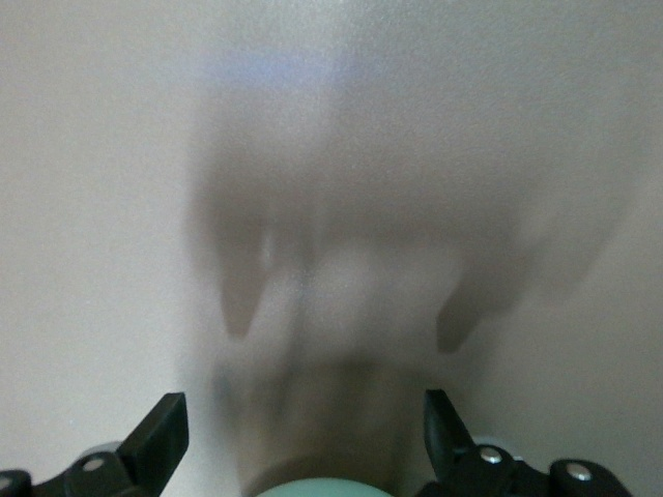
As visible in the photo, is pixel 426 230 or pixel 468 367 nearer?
pixel 426 230

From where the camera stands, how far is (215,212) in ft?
0.509

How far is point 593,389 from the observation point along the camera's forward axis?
0.173m

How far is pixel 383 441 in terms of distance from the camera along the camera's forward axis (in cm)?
19.0

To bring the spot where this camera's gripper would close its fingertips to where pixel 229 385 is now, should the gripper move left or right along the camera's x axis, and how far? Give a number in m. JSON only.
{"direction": "left", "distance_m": 0.037}

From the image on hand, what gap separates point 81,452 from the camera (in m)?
0.203

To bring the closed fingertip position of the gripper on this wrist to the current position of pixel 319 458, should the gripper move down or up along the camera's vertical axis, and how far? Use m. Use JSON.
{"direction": "down", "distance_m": 0.042}

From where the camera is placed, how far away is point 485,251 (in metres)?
0.154

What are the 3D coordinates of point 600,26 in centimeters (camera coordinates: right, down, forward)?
(8.4, -7.1, 12.6)

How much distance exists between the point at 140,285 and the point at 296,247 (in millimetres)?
70

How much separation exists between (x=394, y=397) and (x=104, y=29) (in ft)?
0.596

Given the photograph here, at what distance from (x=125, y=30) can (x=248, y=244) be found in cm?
8.5

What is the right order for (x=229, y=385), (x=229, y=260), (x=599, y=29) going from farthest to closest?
(x=229, y=385), (x=229, y=260), (x=599, y=29)

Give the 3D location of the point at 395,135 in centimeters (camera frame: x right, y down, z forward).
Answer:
(2.1, -4.0, 14.1)

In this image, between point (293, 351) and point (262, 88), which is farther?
point (293, 351)

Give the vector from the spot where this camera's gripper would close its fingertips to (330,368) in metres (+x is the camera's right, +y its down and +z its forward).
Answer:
(0.009, -0.008, 0.013)

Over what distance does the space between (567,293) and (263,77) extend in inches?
5.55

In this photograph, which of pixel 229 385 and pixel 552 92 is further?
pixel 229 385

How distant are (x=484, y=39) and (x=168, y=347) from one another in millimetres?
174

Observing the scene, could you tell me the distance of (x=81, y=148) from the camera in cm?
14.9

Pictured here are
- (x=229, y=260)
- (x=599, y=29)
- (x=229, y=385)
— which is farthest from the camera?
(x=229, y=385)

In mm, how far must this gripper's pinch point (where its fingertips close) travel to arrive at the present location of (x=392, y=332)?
43

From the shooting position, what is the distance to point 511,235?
0.495ft

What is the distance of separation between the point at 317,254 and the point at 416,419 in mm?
92

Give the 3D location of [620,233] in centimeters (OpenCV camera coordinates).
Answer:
(10.7, -0.6, 14.8)

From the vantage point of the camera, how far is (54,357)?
0.185 metres

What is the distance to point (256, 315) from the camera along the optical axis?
0.170m
